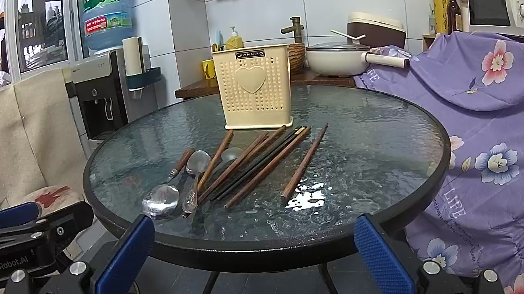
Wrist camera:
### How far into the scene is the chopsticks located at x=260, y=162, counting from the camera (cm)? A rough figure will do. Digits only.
35

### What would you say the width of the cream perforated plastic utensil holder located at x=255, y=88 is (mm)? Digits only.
134

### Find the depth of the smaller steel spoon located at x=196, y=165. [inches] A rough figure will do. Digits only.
14

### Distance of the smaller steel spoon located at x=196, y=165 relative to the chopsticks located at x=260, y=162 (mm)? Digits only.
91

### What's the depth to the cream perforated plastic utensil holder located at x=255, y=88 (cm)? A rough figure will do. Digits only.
45

